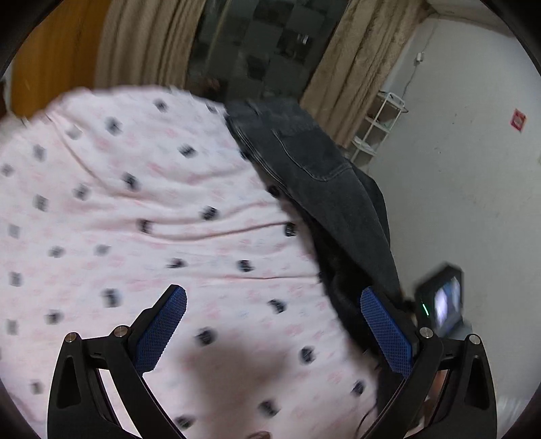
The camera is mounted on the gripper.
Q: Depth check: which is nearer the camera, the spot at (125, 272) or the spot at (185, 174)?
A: The spot at (125, 272) is nearer.
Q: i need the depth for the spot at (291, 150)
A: It's roughly 41.7 cm from the lens.
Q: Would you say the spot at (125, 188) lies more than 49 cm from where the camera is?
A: nope
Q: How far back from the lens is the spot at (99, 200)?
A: Somewhere near 28.4 cm.
